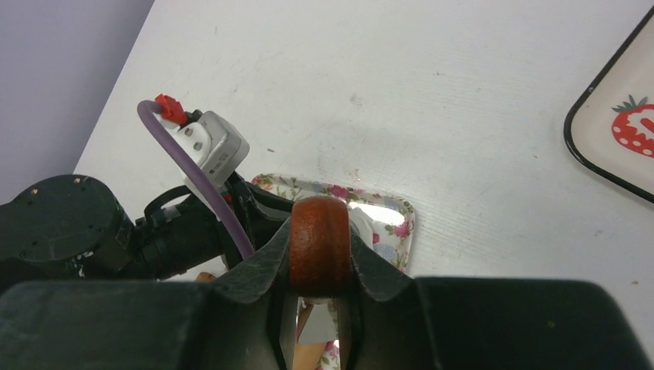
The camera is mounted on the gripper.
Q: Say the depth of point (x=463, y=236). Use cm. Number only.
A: 33.7
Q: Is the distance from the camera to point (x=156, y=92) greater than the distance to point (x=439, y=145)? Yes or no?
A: yes
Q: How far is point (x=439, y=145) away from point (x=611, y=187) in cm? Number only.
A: 15.7
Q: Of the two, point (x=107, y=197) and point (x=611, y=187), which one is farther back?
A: point (x=611, y=187)
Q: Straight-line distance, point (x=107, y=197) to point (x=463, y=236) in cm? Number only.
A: 30.7
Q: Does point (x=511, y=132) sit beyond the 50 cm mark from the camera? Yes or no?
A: no
